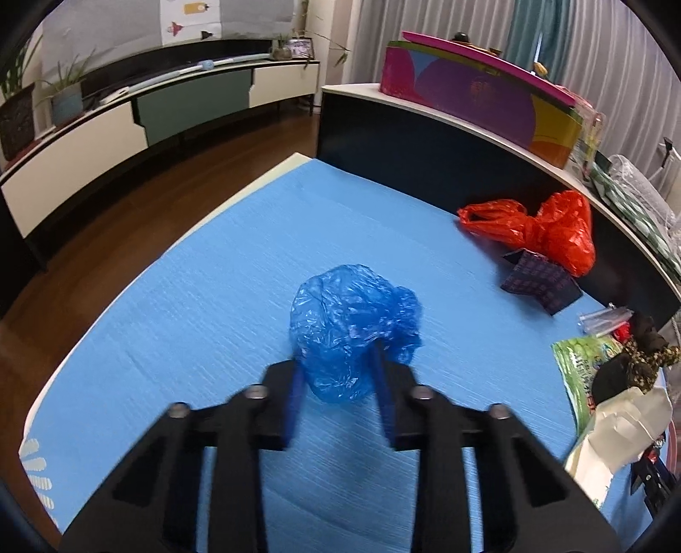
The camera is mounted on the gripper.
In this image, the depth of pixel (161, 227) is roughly 28 inches.
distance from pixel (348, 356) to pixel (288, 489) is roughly 3 inches
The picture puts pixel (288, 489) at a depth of 4 inches.
